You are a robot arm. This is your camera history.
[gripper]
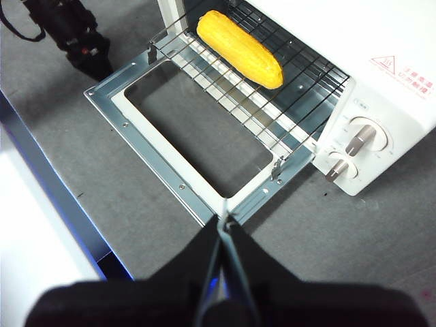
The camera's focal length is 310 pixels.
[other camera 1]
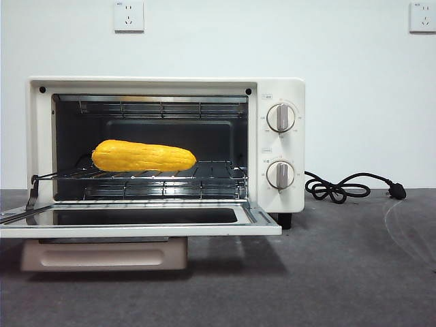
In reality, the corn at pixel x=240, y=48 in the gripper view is 4.2 cm wide.
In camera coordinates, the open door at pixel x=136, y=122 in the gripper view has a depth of 42.0 cm.
